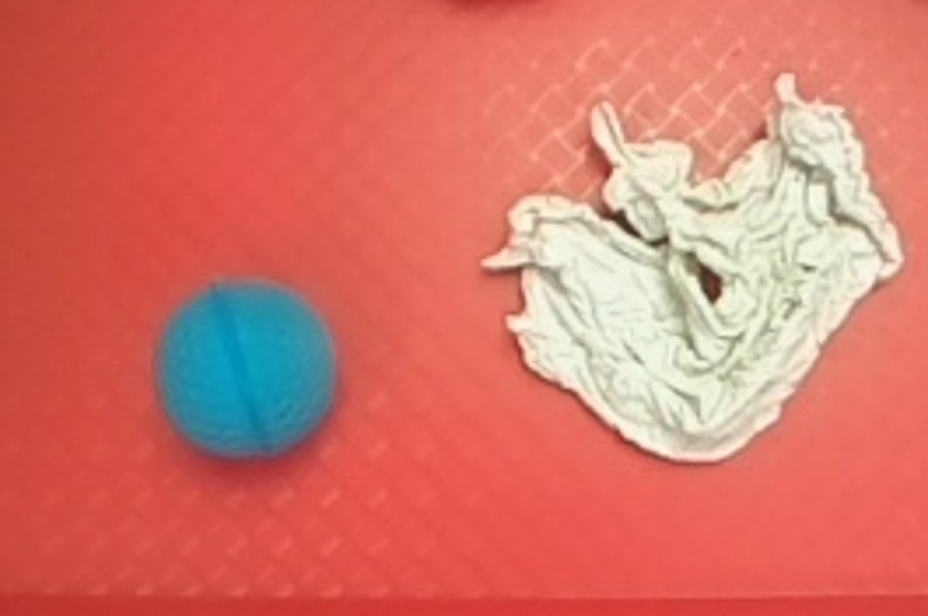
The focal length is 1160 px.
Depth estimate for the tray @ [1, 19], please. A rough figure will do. 30 centimeters
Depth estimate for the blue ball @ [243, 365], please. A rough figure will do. 27 centimeters
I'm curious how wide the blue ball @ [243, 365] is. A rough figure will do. 4 centimeters
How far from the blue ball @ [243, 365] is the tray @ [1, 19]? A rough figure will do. 13 centimeters
